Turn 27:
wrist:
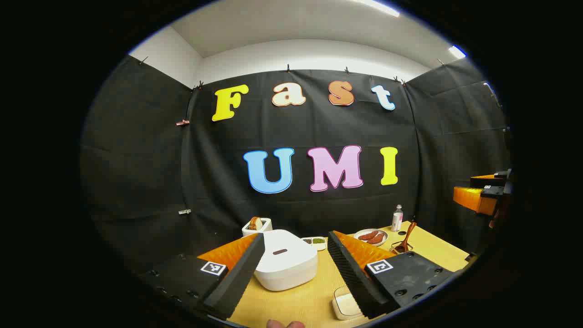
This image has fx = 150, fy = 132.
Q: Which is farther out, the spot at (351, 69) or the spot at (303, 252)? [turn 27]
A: The spot at (351, 69).
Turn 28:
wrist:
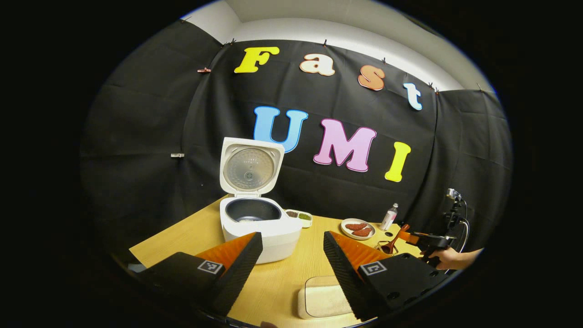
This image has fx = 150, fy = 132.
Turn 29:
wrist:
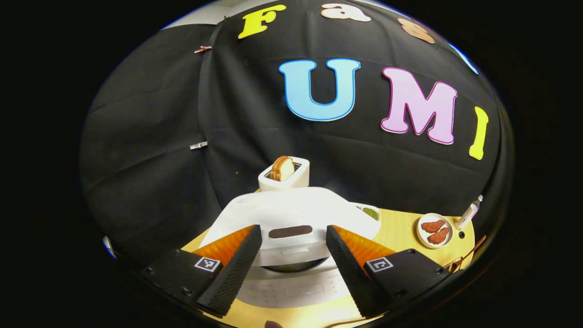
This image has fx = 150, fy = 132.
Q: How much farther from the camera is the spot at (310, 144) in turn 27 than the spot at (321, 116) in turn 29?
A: 15.6 inches.
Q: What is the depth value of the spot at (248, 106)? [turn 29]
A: 24.0 inches.
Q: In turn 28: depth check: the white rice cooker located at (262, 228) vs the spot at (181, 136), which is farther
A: The spot at (181, 136).
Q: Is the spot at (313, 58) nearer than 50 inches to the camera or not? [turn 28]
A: Yep.
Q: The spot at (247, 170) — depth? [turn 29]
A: 30.9 inches.
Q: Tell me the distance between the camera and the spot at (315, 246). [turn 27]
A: 27.3 inches.
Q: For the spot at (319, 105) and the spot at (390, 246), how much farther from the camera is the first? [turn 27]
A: 15.7 inches.
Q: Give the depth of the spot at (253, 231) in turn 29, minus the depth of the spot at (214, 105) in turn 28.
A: -27.2 inches.
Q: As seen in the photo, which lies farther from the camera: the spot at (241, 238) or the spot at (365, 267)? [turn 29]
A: The spot at (241, 238).
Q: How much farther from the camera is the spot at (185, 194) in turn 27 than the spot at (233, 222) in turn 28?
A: 17.3 inches.
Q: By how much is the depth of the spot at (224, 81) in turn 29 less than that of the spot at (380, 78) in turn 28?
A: 5.0 inches.
